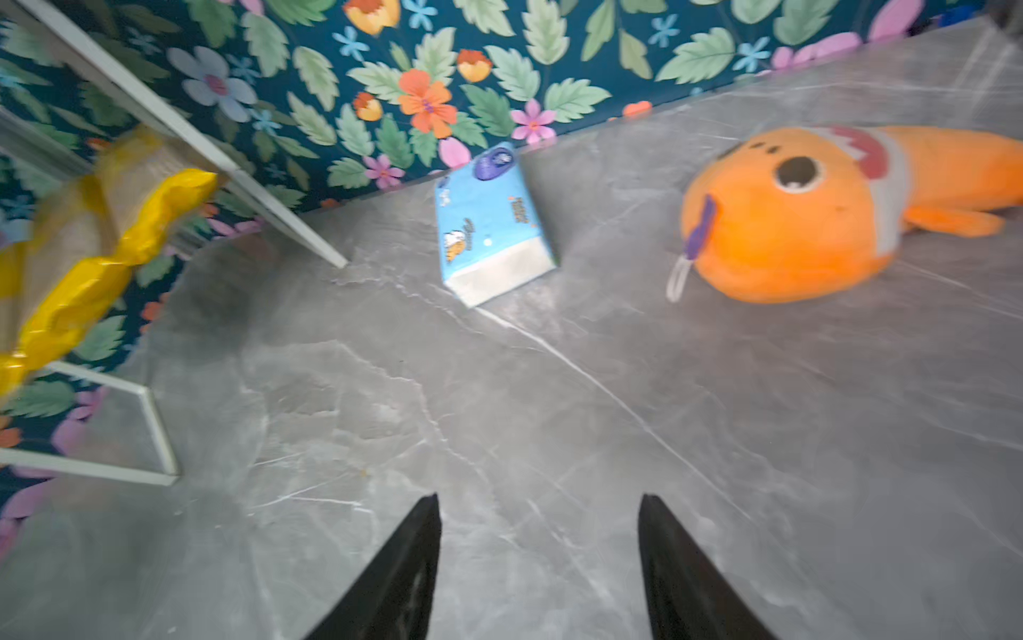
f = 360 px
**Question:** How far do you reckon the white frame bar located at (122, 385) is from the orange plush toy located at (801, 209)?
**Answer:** 77.6 cm

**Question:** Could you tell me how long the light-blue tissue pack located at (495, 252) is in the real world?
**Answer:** 13.5 cm

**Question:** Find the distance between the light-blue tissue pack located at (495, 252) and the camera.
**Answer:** 31.2 cm

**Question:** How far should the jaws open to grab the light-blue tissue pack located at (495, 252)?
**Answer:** 9.5 cm

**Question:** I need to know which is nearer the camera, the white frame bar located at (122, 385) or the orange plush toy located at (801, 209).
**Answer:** The orange plush toy

